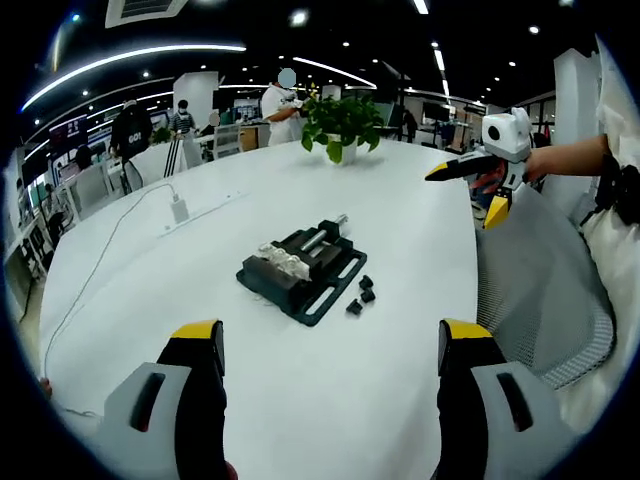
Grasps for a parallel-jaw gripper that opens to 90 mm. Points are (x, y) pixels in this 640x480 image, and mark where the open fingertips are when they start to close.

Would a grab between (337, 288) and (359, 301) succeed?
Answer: No

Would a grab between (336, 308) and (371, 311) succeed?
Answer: Yes

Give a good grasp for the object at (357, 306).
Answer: [[337, 307], [370, 312]]

